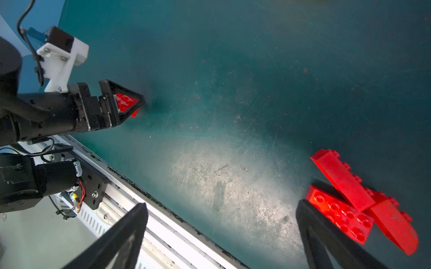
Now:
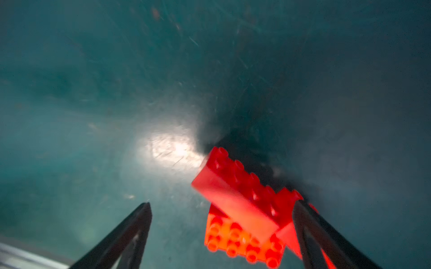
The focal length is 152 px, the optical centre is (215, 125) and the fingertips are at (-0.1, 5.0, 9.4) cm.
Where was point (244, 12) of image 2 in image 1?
[359, 81]
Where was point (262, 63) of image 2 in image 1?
[365, 107]
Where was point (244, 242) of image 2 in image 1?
[340, 214]
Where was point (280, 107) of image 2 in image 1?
[373, 134]
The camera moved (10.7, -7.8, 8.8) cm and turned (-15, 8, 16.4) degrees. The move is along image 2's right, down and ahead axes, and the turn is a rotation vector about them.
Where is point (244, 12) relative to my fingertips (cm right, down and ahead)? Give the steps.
In image 1: (359, 81)
Lens distortion: small
With the camera's turn undone = (359, 81) rotated by (15, -8, -16.4) degrees = (317, 2)
Shift in x = 317 - 244 = 73 px
Pixels from centre = 317 - 215 = 102 px
Depth = (focal length * move right - pixels from centre * move ahead) / shift = (152 * 10.7 - 102 * 8.8) / 73 = (1626.4 - 897.6) / 73 = 728.8 / 73 = 10.0 cm
Right of the camera ~ 1.9 cm
Down from the camera ~ -7.0 cm
Offset = (right, down, depth) - fingertips = (1.9, -7.0, 10.0) - (-0.1, 5.0, 9.4) = (2.0, -12.0, 0.6) cm
Would closing now pinch that exact spot? no
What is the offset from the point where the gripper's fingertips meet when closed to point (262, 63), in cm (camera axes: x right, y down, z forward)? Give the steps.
In image 1: (365, 107)
Lens distortion: small
With the camera's turn undone = (365, 107) rotated by (15, -8, -16.4) degrees = (324, 30)
Shift in x = 324 - 262 = 62 px
Pixels from centre = 324 - 215 = 109 px
Depth = (focal length * move right - pixels from centre * move ahead) / shift = (152 * 10.7 - 109 * 8.8) / 62 = (1626.4 - 959.2) / 62 = 667.2 / 62 = 10.8 cm
Right of the camera ~ 3.4 cm
Down from the camera ~ -4.1 cm
Offset = (right, down, depth) - fingertips = (3.4, -4.1, 10.8) - (-0.1, 5.0, 9.4) = (3.5, -9.1, 1.4) cm
Would closing now pinch that exact spot? no
